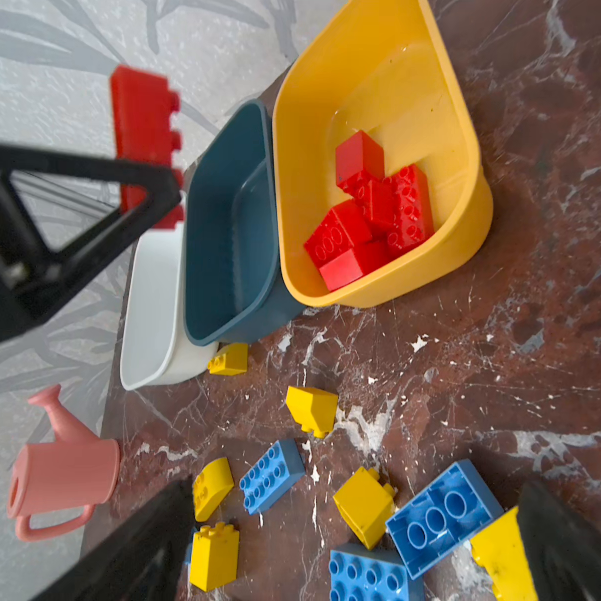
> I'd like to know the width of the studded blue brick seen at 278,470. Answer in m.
About 0.035m.
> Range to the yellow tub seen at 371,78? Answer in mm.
339mm from the camera.
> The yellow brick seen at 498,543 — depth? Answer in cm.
Close to 16.8cm.
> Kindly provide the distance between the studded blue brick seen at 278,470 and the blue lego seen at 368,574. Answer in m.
Best guess: 0.109m.
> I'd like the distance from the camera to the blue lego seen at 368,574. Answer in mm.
The camera is 219mm from the blue lego seen at 368,574.
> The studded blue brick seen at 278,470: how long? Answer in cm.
It comes to about 6.6cm.
